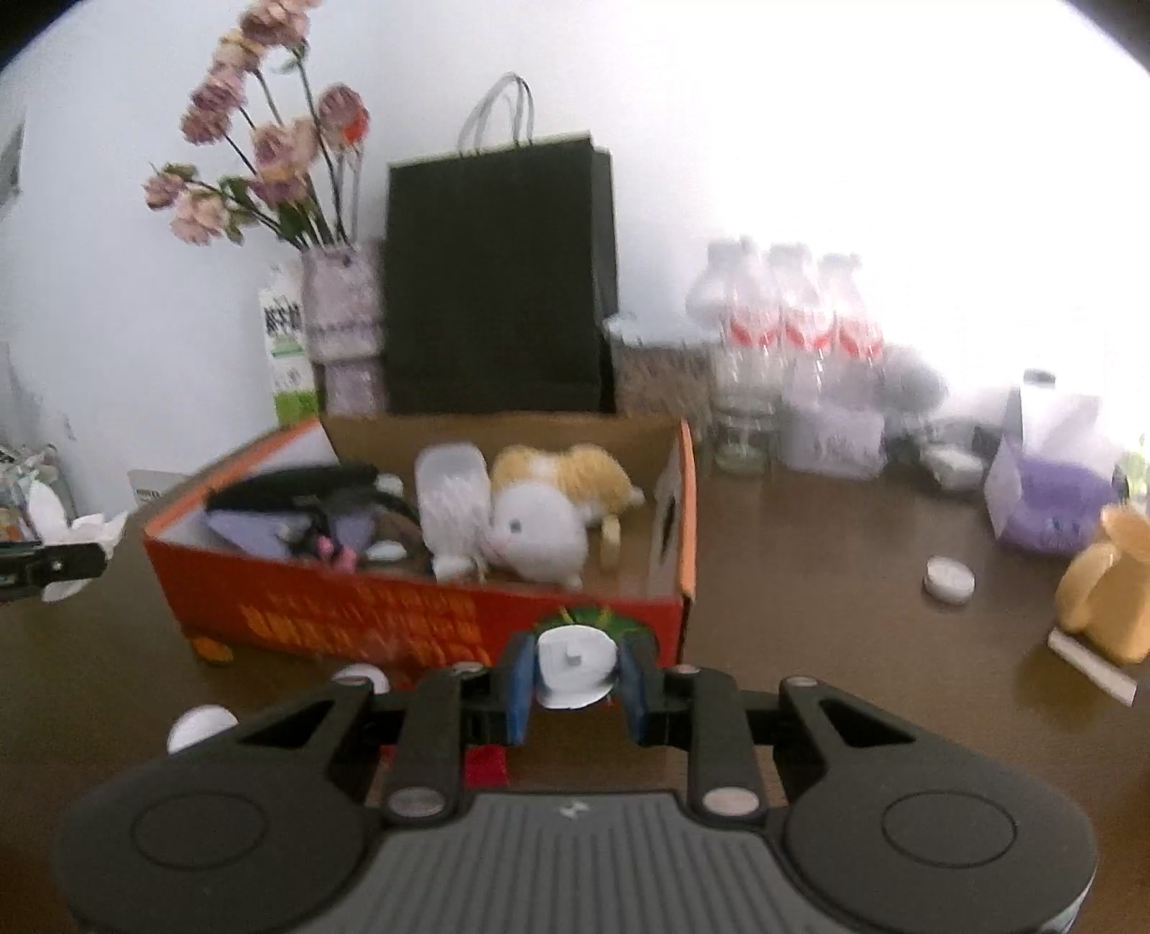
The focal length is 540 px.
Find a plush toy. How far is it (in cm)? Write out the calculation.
Pixel: (584, 471)
Edge pixels: (499, 454), (642, 502)
Size in the image = sqrt((642 - 499)^2 + (502 - 454)^2) = 151 px
Physical size ≈ 11.0 cm
Distance = focal length * physical size / size in the image = 540 * 11.0 / 151 = 39.3 cm
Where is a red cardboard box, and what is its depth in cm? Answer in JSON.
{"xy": [409, 627], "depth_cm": 23.7}
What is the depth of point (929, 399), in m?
0.494
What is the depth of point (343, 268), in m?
0.541
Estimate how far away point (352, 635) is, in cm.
24.9
